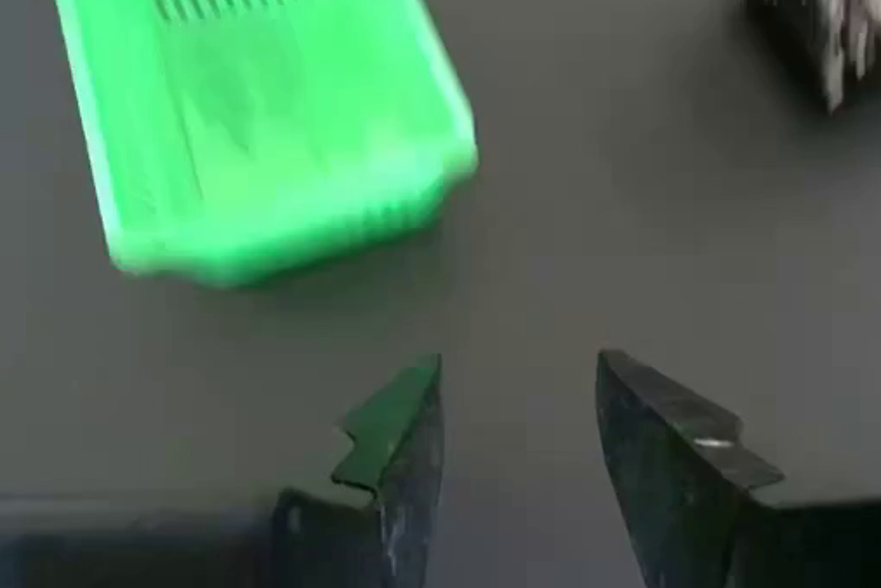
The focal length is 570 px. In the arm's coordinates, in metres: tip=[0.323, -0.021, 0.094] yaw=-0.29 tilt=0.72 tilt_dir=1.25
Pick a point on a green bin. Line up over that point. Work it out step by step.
Green bin: pixel (275, 110)
Spot straight below the gripper: (492, 443)
Gap right in the picture ≈ -0.092 m
Gap up in the picture ≈ 0.136 m
Picture right, in the arm's axes = (cos(yaw), sin(yaw)) = (cos(-0.29), sin(-0.29)) = (0.958, -0.286)
Picture up, in the arm's axes = (-sin(yaw), cos(yaw)) = (0.286, 0.958)
Move = gap right * picture right + gap up * picture up = -0.092 * (0.958, -0.286) + 0.136 * (0.286, 0.958) = (-0.049, 0.157) m
New position = tip + move = (0.323, -0.021) + (-0.049, 0.157) = (0.274, 0.136) m
Distance to move = sqrt((-0.049)^2 + 0.157^2) = 0.164 m
Lined up before moving (within 0.02 m)? 0.164 >= 0.02, so no
